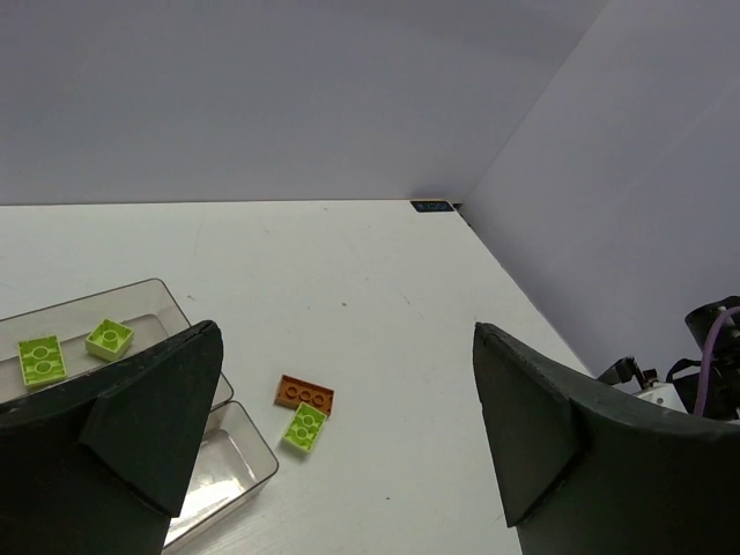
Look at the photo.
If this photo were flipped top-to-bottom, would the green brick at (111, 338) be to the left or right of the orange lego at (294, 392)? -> Left
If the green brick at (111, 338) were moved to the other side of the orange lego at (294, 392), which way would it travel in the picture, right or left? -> Right
